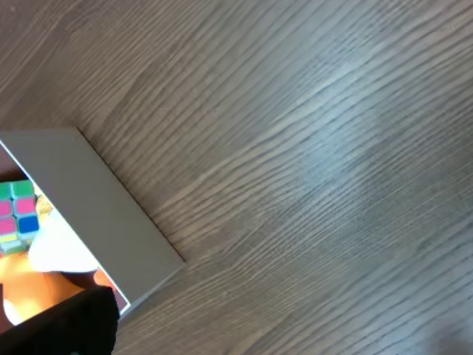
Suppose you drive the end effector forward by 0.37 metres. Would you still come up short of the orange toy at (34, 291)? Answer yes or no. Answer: no
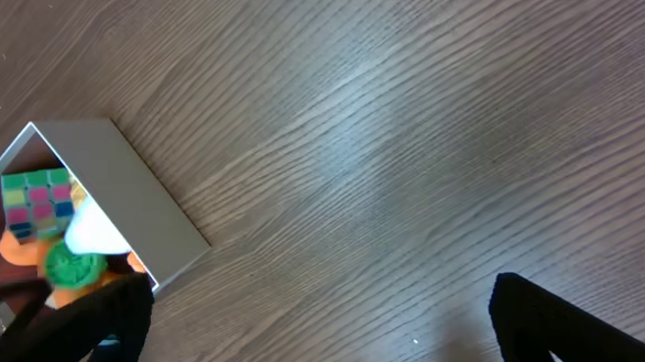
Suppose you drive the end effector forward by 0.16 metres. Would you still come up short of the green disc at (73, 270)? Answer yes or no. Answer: yes
